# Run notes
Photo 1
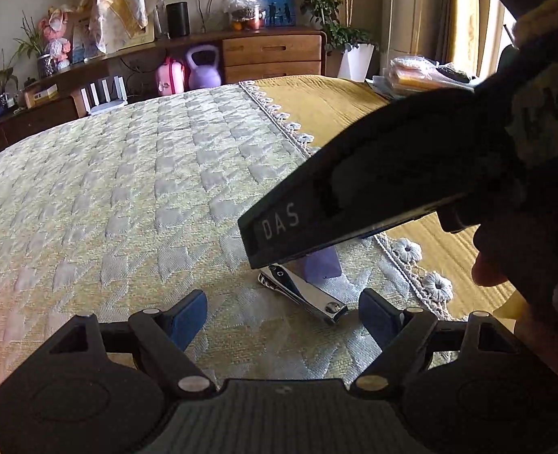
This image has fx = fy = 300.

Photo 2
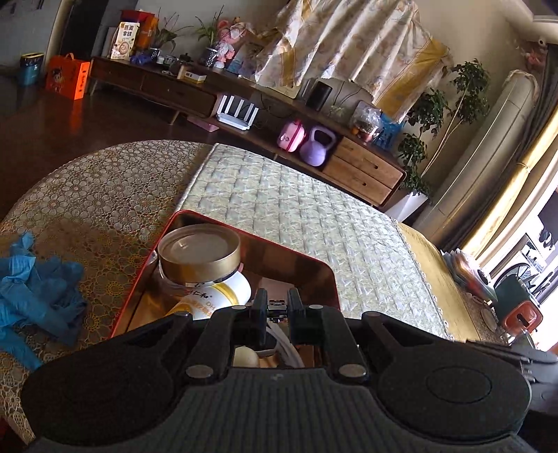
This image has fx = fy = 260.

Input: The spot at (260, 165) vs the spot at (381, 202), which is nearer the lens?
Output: the spot at (260, 165)
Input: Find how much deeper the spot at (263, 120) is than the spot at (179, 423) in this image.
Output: 177.4 cm
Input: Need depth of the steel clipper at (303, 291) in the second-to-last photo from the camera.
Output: 15.9 cm
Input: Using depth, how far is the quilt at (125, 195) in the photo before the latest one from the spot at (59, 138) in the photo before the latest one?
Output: 25.3 cm
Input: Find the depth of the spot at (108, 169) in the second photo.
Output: 33.3 cm
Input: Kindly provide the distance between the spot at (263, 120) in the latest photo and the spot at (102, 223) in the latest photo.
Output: 176.0 cm
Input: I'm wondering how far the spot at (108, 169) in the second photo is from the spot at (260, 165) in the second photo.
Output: 29.5 cm
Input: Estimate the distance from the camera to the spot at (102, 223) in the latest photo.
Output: 26.3 cm
